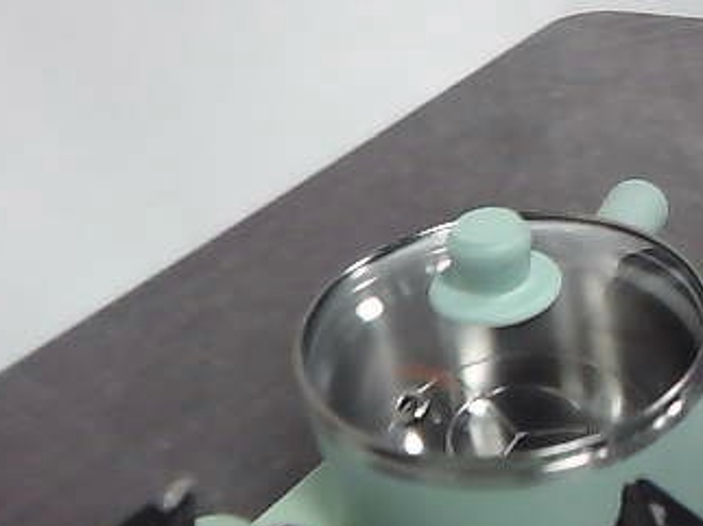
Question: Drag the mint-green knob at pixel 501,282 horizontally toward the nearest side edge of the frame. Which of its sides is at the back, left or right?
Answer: Left.

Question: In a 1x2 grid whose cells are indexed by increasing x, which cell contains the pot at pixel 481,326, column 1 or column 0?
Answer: Column 1.

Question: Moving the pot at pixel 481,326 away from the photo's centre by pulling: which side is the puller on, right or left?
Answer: Right.

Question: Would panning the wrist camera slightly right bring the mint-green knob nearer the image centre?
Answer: Yes.

